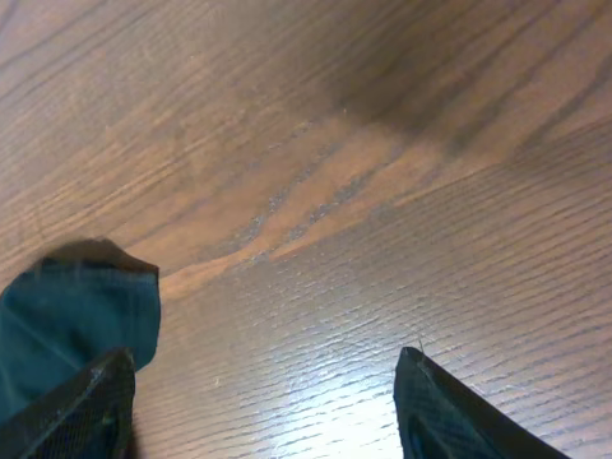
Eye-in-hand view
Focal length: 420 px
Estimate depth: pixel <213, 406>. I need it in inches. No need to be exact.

10 inches

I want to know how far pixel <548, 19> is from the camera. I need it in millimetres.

208 millimetres

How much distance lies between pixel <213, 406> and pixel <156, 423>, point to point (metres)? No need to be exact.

0.05 metres

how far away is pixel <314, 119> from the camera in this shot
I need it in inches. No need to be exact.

9 inches

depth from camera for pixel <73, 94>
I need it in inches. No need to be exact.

11 inches

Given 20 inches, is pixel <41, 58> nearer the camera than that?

Yes

